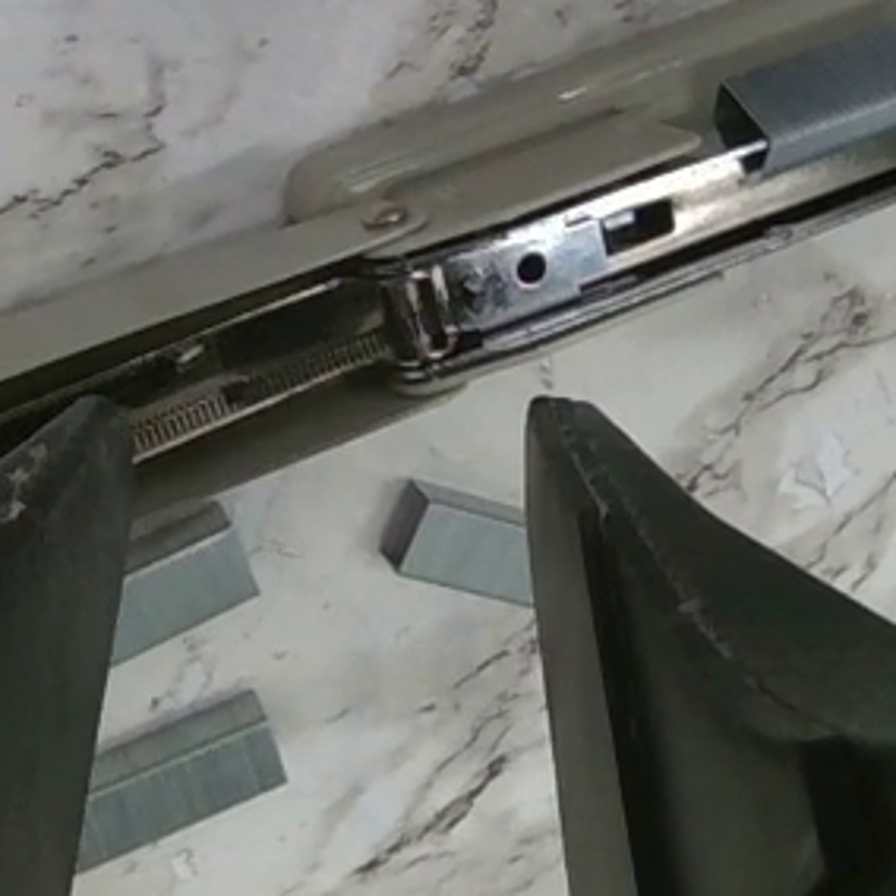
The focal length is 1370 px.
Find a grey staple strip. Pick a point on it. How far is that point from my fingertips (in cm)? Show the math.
Where the fingertips would meet: at (333, 429), depth ≈ 14.9 cm
Grey staple strip: at (178, 774), depth ≈ 19.6 cm
Forward = object depth - fingertip depth = 19.6 - 14.9 = 4.7 cm
Right of the fingertips ≈ -2.5 cm
Down from the fingertips ≈ 5.6 cm
Straight-line distance = √(forward² + right² + down²) = √(4.7² + (-2.5)² + 5.6²) = 7.7 cm
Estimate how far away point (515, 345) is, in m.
0.173
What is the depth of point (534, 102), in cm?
18.9
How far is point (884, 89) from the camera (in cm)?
17.8
